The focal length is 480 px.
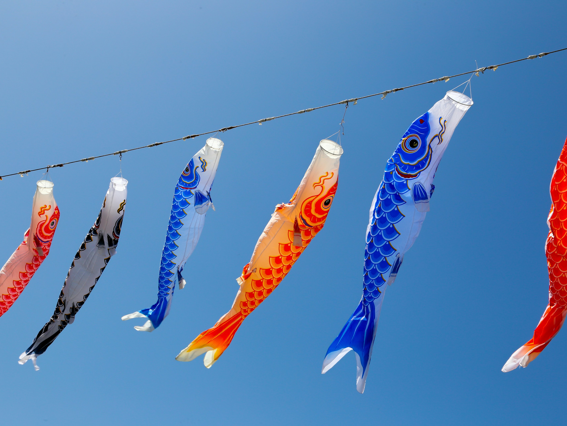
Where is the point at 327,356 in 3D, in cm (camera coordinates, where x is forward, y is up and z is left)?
(341, -101, -31)

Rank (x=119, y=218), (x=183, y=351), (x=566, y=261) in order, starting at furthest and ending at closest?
(x=119, y=218) → (x=183, y=351) → (x=566, y=261)

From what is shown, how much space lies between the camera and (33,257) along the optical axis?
5.40 meters

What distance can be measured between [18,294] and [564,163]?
566cm

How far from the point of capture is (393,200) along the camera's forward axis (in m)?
3.42

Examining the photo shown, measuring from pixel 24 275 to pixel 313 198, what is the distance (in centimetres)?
368

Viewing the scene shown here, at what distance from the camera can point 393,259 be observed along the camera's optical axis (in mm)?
3450

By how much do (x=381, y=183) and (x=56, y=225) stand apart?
3799 millimetres

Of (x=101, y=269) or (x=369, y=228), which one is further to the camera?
(x=101, y=269)

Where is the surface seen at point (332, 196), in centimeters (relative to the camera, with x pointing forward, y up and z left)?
(390, 13, -40)

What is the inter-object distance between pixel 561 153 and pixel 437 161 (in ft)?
2.60

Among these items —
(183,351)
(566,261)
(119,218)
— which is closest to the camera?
(566,261)

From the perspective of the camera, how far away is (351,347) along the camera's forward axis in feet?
11.2

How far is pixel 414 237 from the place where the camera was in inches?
136

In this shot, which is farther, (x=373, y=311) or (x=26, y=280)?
(x=26, y=280)

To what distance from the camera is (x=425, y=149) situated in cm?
342

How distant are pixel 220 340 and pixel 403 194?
190cm

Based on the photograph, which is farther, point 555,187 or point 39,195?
point 39,195

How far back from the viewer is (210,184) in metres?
4.98

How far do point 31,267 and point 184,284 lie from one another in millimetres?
1831

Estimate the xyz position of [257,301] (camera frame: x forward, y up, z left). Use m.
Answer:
(4.00, -0.74, 0.21)

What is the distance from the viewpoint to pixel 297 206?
152 inches

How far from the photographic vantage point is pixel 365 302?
347 centimetres
